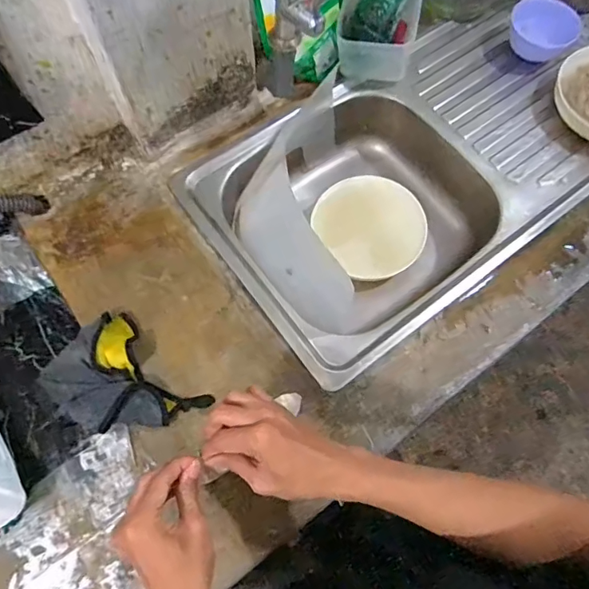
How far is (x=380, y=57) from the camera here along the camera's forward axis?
29.26 inches

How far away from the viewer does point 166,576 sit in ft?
1.295

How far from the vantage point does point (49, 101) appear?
2.056ft

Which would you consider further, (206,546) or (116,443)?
(116,443)

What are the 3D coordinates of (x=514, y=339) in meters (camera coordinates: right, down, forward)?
(0.287, 0.058, 0.620)

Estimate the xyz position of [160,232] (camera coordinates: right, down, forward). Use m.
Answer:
(-0.190, -0.088, 0.683)

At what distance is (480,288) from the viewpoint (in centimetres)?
63.9

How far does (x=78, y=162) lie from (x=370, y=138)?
47.2 centimetres

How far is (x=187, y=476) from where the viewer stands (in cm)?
45.1

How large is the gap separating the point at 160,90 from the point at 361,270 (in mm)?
388

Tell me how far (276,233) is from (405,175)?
1.002 ft

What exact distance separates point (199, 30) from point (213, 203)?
0.220 meters

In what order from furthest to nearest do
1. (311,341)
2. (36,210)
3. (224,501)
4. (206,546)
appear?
(36,210)
(311,341)
(224,501)
(206,546)

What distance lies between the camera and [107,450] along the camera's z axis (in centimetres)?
58.6

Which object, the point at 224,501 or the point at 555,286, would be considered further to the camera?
the point at 555,286

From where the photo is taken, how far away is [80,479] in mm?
574

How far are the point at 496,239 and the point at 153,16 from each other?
0.529 meters

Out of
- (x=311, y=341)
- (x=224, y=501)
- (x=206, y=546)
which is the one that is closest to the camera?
(x=206, y=546)

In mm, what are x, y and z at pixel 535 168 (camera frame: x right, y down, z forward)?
(366, -191, 716)

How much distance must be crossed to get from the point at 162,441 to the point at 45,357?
190mm

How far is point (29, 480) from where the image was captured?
1.895ft

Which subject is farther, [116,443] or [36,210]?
[36,210]

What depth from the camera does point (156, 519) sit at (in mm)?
404
